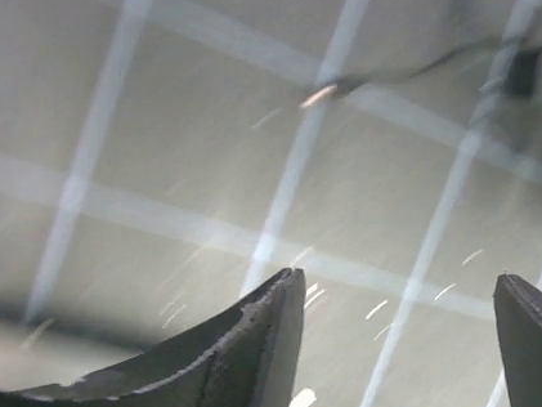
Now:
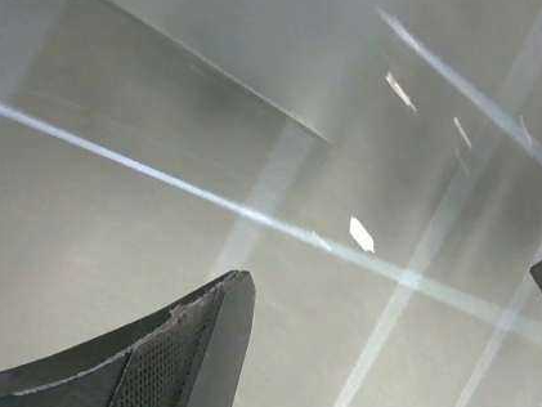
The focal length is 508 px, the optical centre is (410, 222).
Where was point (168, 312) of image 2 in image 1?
on the gripper
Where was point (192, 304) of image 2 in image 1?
on the gripper
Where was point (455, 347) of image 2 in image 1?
out of view
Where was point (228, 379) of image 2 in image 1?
on the gripper
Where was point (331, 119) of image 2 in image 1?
hidden
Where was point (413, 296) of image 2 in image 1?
out of view
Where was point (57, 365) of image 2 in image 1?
on the gripper
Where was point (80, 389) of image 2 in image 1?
on the gripper
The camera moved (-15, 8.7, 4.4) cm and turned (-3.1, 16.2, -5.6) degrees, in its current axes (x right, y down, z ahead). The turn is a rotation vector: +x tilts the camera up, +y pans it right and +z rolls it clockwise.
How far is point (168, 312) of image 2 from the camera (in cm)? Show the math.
Match in image 1: it moves with the camera, so can't triangulate
Depth ≈ 10.9 cm
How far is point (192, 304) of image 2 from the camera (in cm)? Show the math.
Match in image 1: it moves with the camera, so can't triangulate
Depth ≈ 11.5 cm
